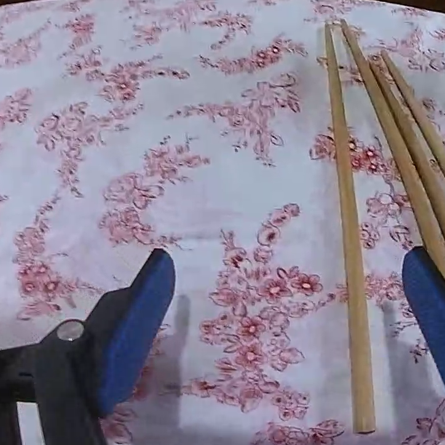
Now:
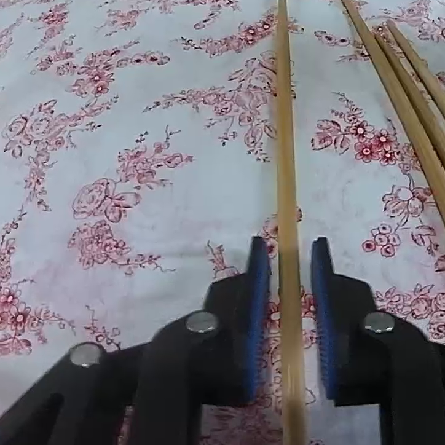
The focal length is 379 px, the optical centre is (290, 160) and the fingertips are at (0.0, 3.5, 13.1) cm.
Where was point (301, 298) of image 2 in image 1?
[294, 276]
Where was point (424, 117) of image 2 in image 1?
[407, 136]
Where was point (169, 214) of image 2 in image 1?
[189, 205]
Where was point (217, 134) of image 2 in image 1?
[230, 142]
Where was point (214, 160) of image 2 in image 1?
[228, 163]
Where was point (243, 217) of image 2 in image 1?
[251, 210]
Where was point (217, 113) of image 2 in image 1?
[231, 124]
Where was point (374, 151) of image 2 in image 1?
[362, 163]
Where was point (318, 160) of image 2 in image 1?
[315, 168]
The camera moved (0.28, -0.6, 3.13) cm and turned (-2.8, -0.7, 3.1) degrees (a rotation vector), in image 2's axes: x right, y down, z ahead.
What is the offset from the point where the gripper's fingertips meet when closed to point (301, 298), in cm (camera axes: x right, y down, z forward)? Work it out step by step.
Match in image 1: (294, 276)
Lens distortion: small
Without the rotation = (294, 276) rotated by (2.8, 0.7, -3.1) degrees = (304, 256)
Disparity in y = 256 - 298 = -42 px
Pixels from centre = 256 - 160 = 96 px
Depth = (focal length × move down - pixels from centre × move ahead) / disparity = (379 × (-0.6) - 96 × 3.13) / (-42) = (-227.4 - 300.48) / (-42) = -527.88 / (-42) = 12.6 cm
Right of the camera ≈ 0.4 cm
Down from the camera ≈ 4.8 cm
From the fingertips = (right, down, depth) - fingertips = (0.4, 4.8, 12.6) - (0.0, 3.5, 13.1) = (0.4, 1.3, -0.5) cm
Between the fingers? maybe
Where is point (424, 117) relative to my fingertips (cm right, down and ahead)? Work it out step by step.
Match in image 1: (407, 136)
Lens distortion: too large to triangulate
Depth ≈ 17.6 cm
Right of the camera ≈ 6.5 cm
Down from the camera ≈ -2.1 cm
From the fingertips = (right, down, depth) - fingertips = (6.5, -2.1, 17.6) - (0.0, 3.5, 13.1) = (6.5, -5.6, 4.5) cm
Between the fingers? no
